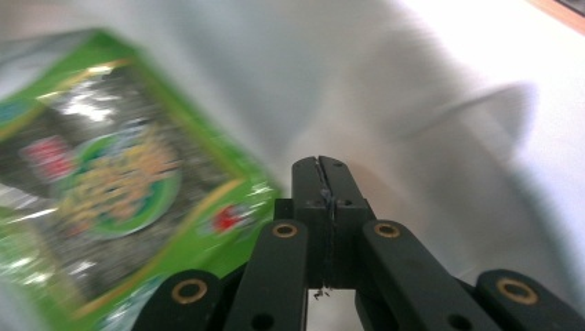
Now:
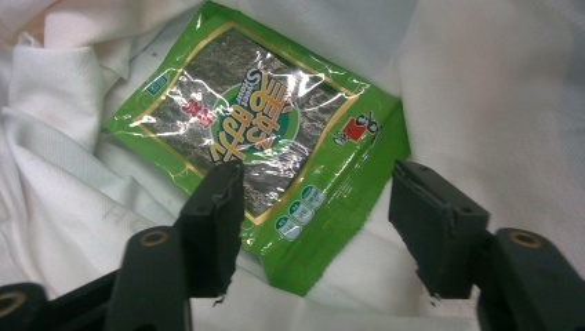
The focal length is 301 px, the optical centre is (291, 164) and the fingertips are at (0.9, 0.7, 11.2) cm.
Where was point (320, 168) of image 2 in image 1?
[177, 257]
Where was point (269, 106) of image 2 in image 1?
[144, 168]
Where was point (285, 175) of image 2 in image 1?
[135, 257]
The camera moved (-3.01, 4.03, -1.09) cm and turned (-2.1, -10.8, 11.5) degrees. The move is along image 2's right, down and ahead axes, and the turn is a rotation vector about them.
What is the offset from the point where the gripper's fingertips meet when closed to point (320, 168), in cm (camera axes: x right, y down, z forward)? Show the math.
In image 1: (177, 257)
Lens distortion: small
Without the rotation = (177, 257) rotated by (2.1, 10.8, -11.5) degrees = (257, 255)
Disparity in y = 255 - 168 = 87 px
Pixels from centre = 255 - 164 = 91 px
Depth = (focal length * move down - pixels from centre * move ahead) / disparity = (301 * 4.03 - 91 * (-1.09)) / 87 = (1213.03 - (-99.19)) / 87 = 1312.22 / 87 = 15.1 cm
Right of the camera = (x - centre x) * depth / focal length = (320 - 291) * 15.1 / 301 = 1.5 cm
Down from the camera = (y - centre y) * depth / focal length = (168 - 164) * 15.1 / 301 = 0.2 cm
From the fingertips = (right, down, depth) - fingertips = (1.5, 0.2, 15.1) - (0.9, 0.7, 11.2) = (0.6, -0.5, 3.9) cm
Between the fingers? no
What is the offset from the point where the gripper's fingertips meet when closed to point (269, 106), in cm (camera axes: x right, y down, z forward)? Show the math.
In image 1: (144, 168)
Lens distortion: small
Without the rotation = (144, 168) rotated by (2.1, 10.8, -11.5) degrees = (211, 179)
Disparity in y = 179 - 106 = 73 px
Pixels from centre = 179 - 164 = 15 px
Depth = (focal length * move down - pixels from centre * move ahead) / disparity = (301 * 4.03 - 15 * (-1.09)) / 73 = (1213.03 - (-16.35)) / 73 = 1229.38 / 73 = 16.8 cm
Right of the camera = (x - centre x) * depth / focal length = (269 - 291) * 16.8 / 301 = -1.2 cm
Down from the camera = (y - centre y) * depth / focal length = (106 - 164) * 16.8 / 301 = -3.2 cm
From the fingertips = (right, down, depth) - fingertips = (-1.2, -3.2, 16.8) - (0.9, 0.7, 11.2) = (-2.1, -3.9, 5.6) cm
Between the fingers? no
